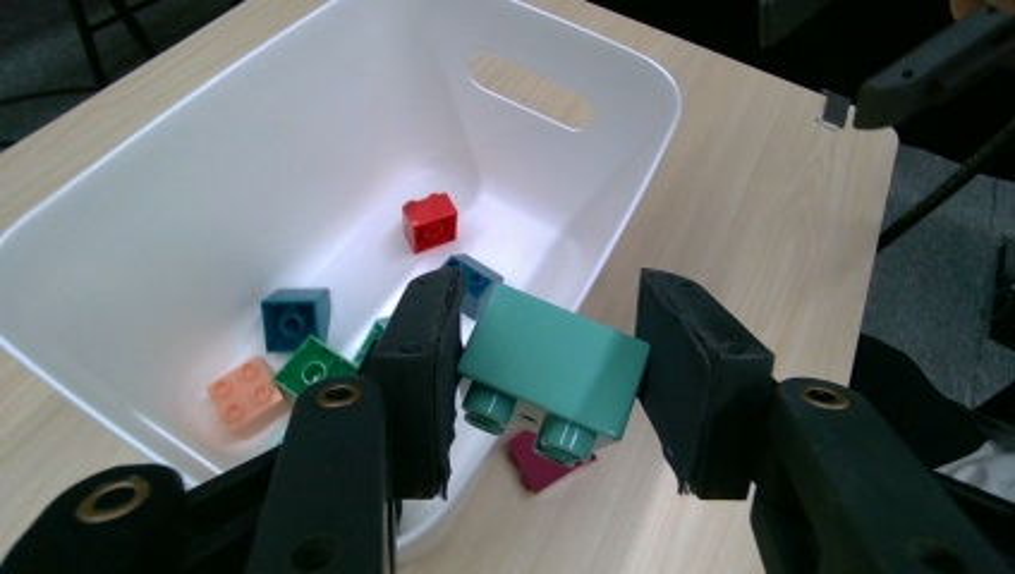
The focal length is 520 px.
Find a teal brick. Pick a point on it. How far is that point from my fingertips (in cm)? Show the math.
Where the fingertips would meet: pixel (551, 321), depth ~ 11.4 cm
Teal brick: pixel (551, 359), depth ~ 8.8 cm
Ahead = object depth - fingertip depth = 8.8 - 11.4 = -2.6 cm
Right of the fingertips ~ -0.2 cm
Down from the fingertips ~ 0.5 cm
Straight-line distance = sqrt(ahead**2 + right**2 + down**2) = sqrt((-2.6)**2 + (-0.2)**2 + 0.5**2) = 2.7 cm
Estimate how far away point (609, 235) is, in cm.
32.3
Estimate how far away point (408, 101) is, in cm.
33.5
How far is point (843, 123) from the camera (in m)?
0.474
